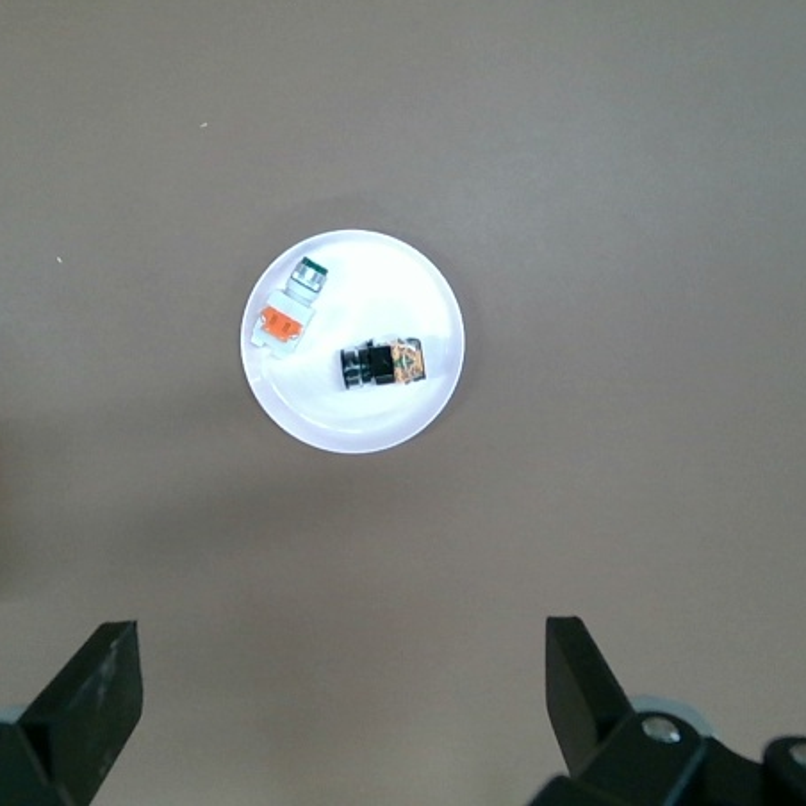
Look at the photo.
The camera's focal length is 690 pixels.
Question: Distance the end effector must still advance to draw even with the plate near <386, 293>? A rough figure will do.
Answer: Roughly 0.43 meters.

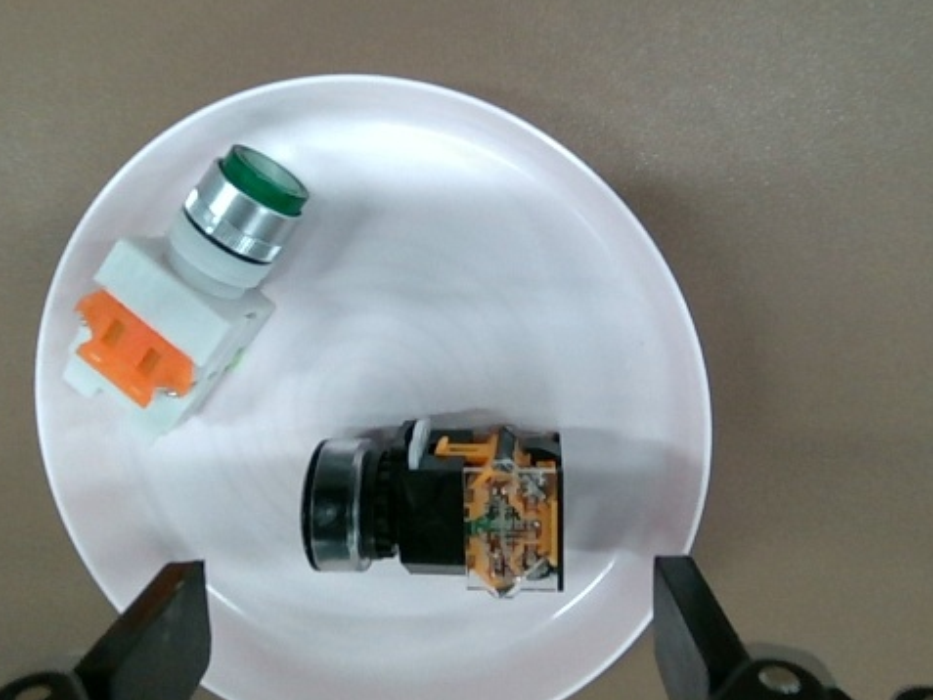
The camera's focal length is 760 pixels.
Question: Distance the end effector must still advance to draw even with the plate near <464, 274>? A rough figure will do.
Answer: Roughly 0.05 meters.

